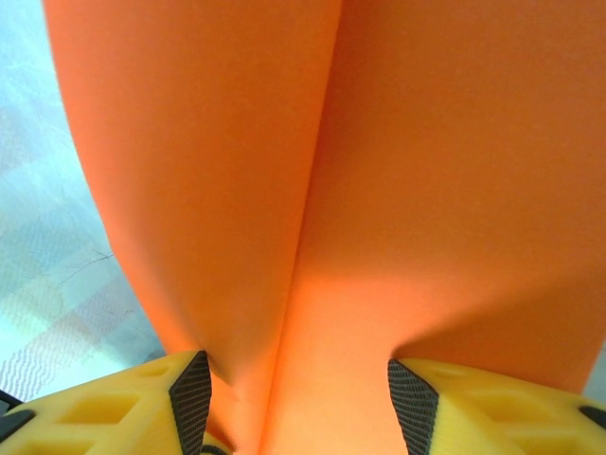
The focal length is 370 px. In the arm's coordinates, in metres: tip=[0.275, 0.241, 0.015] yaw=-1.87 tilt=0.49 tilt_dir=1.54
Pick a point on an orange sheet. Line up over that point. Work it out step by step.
Orange sheet: at (451, 245)
Where the gripper would land: (314, 351)
Offset right in the picture ≈ 0.025 m
Offset up in the picture ≈ 0.040 m
Picture right, in the arm's axes = (cos(yaw), sin(yaw)) = (cos(-1.87), sin(-1.87)) = (-0.295, -0.956)
Picture up, in the arm's axes = (-sin(yaw), cos(yaw)) = (0.956, -0.295)
Move = offset right × picture right + offset up × picture up = 0.025 × (-0.295, -0.956) + 0.040 × (0.956, -0.295) = (0.031, -0.036) m
New position = tip + move = (0.275, 0.241) + (0.031, -0.036) = (0.306, 0.205) m
Distance to move = √(0.031² + (-0.036)²) = 0.048 m
Lined up before the move (within 0.02 m)? 0.048 ≥ 0.02, so no
